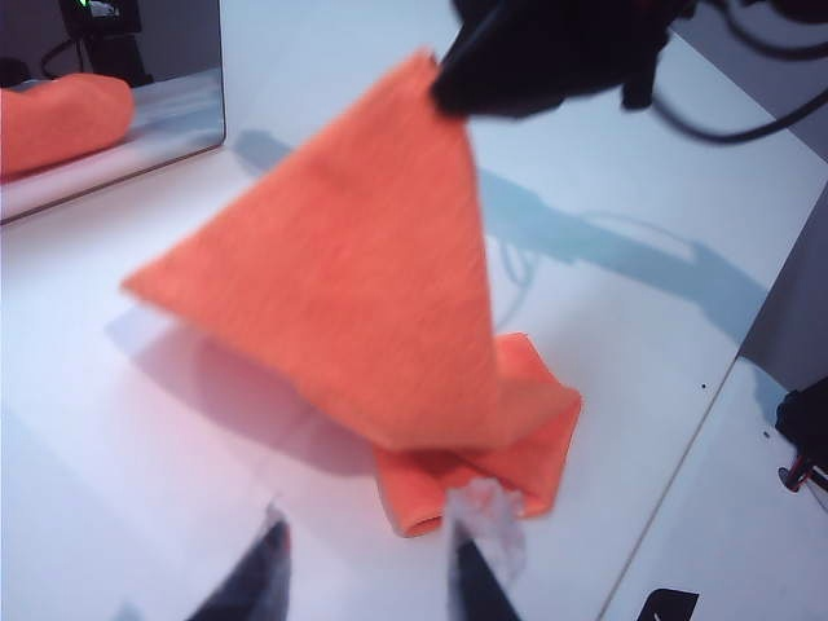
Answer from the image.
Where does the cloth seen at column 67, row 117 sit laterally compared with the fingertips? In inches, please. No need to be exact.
Left: 6 inches.
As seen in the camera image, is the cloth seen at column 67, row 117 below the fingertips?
No.
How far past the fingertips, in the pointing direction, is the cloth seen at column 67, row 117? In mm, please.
Approx. 223 millimeters.
